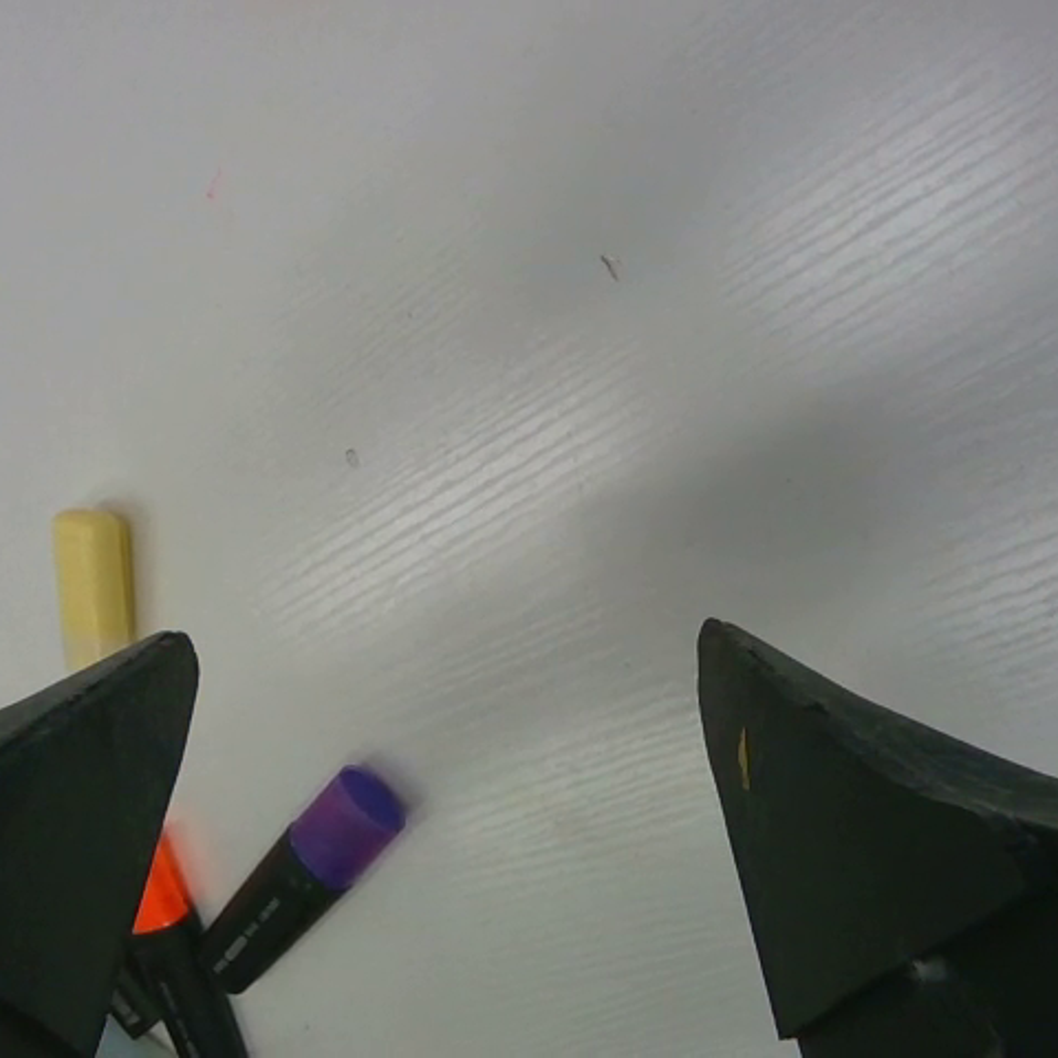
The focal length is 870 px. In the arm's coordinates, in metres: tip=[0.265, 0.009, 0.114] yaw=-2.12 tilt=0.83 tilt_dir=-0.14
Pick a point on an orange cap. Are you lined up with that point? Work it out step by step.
Orange cap: pixel (164, 909)
Spot straight below the gripper: (594, 565)
Error right in the image: about -0.152 m
Error up in the image: about -0.129 m
Image right, in the arm's axes = (cos(yaw), sin(yaw)) = (cos(-2.12), sin(-2.12)) = (-0.522, -0.853)
Image up, in the arm's axes = (-sin(yaw), cos(yaw)) = (0.853, -0.522)
Move = error right * image right + error up * image up = -0.152 * (-0.522, -0.853) + (-0.129) * (0.853, -0.522) = (-0.031, 0.197) m
Goal = tip + move = (0.265, 0.009) + (-0.031, 0.197) = (0.234, 0.206) m
Length of the move = sqrt((-0.031)^2 + 0.197^2) = 0.199 m
Lined up (within 0.02 m)? 0.199 >= 0.02, so no
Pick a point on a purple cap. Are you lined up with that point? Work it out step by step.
Purple cap: pixel (353, 816)
Spot straight below the gripper: (594, 565)
Error right in the image: about -0.069 m
Error up in the image: about -0.077 m
Image right, in the arm's axes = (cos(yaw), sin(yaw)) = (cos(-2.12), sin(-2.12)) = (-0.522, -0.853)
Image up, in the arm's axes = (-sin(yaw), cos(yaw)) = (0.853, -0.522)
Move = error right * image right + error up * image up = -0.069 * (-0.522, -0.853) + (-0.077) * (0.853, -0.522) = (-0.030, 0.099) m
Goal = tip + move = (0.265, 0.009) + (-0.030, 0.099) = (0.235, 0.108) m
Length of the move = sqrt((-0.030)^2 + 0.099^2) = 0.103 m
Lined up (within 0.02 m)? 0.103 >= 0.02, so no
